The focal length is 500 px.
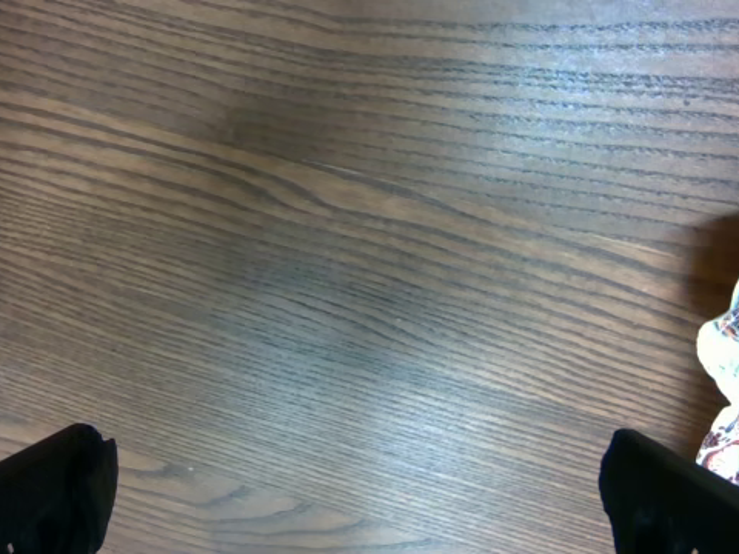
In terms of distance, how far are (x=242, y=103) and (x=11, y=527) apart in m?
0.150

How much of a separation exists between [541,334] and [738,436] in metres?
0.077

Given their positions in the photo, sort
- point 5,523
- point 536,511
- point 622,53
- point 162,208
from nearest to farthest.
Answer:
1. point 5,523
2. point 622,53
3. point 162,208
4. point 536,511

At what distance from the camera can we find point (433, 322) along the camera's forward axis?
20.4 cm

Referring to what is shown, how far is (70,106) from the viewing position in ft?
0.611

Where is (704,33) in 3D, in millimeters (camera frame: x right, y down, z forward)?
(105, -77, 161)

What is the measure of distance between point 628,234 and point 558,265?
2.6 cm

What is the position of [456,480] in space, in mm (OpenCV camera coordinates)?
(40, 94, 232)

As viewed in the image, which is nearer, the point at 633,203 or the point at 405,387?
the point at 633,203

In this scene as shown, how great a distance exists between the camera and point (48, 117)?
18.8cm

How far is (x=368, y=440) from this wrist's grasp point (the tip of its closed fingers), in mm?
139

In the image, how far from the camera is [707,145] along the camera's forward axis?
0.565ft

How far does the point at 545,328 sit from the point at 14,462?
17.9 centimetres

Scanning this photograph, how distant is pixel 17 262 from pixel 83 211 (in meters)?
0.044

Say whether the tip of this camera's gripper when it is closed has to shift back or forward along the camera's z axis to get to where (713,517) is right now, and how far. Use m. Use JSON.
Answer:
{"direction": "back", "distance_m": 0.027}

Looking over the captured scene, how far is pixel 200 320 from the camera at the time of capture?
0.214 meters

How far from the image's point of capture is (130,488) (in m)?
0.254

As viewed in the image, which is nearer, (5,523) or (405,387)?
(5,523)

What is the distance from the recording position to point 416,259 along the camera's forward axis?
19.5 centimetres

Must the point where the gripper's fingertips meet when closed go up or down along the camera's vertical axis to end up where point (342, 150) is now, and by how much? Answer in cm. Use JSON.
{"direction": "up", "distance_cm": 8.1}

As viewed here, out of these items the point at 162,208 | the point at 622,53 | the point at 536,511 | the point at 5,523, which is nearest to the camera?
the point at 5,523

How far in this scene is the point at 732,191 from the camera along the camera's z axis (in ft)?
0.580

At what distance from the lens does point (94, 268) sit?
8.27 inches

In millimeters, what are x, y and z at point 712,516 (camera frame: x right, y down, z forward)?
(46, 32, 68)

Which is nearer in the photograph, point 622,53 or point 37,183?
point 622,53

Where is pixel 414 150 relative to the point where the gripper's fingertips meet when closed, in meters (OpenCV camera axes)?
(0.022, -0.080, 0.086)
